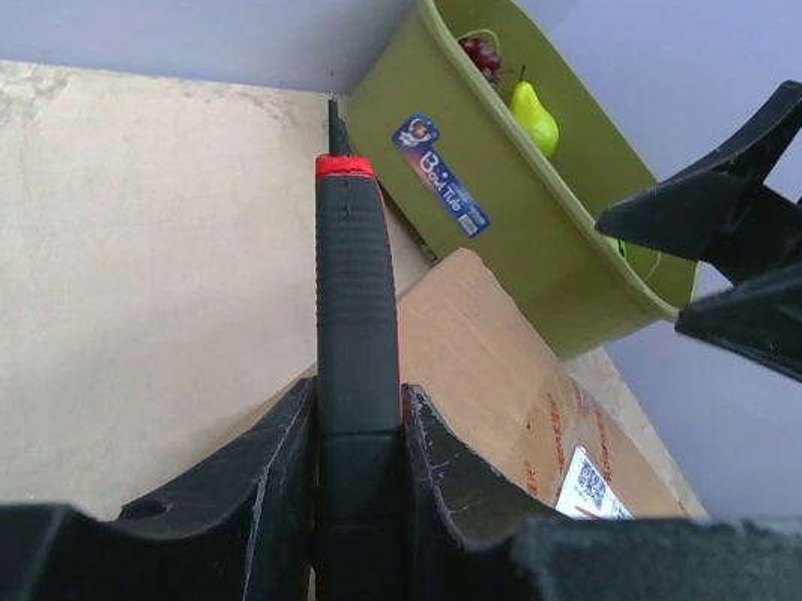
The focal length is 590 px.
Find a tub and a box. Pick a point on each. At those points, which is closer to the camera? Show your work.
Tub: pixel (536, 220), depth ≈ 49.5 cm
Box: pixel (505, 371), depth ≈ 24.8 cm
Comparison: 24.8 < 49.5
Answer: box
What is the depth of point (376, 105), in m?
0.55
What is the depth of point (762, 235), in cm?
30.1
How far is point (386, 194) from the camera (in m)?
0.60
